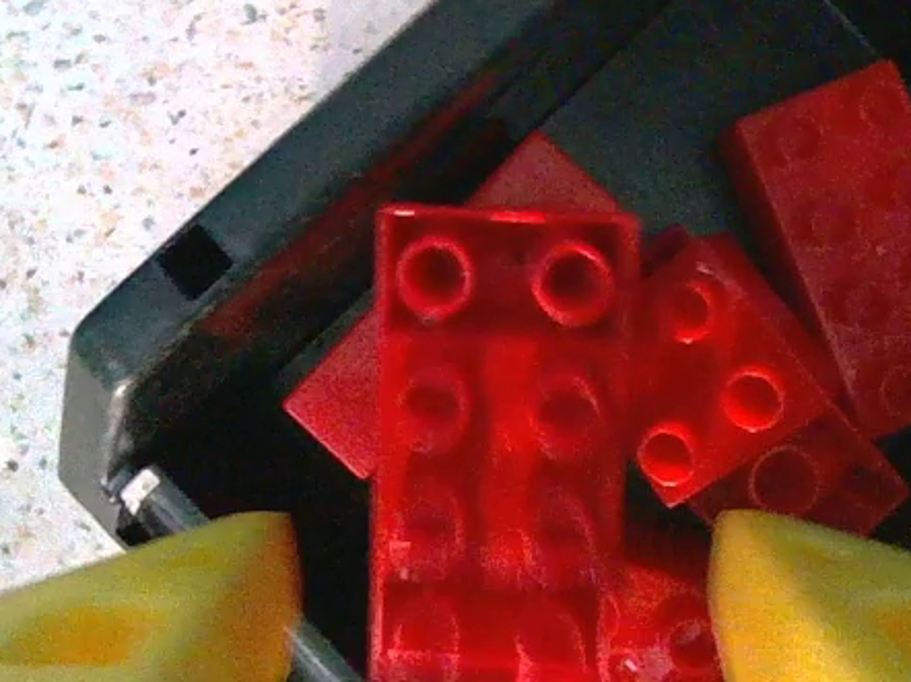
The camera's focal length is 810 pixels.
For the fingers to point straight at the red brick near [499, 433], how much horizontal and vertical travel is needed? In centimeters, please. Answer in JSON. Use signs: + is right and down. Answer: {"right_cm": 0.0, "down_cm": -0.7}
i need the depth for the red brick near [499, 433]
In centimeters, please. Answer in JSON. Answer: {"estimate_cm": 10.2}
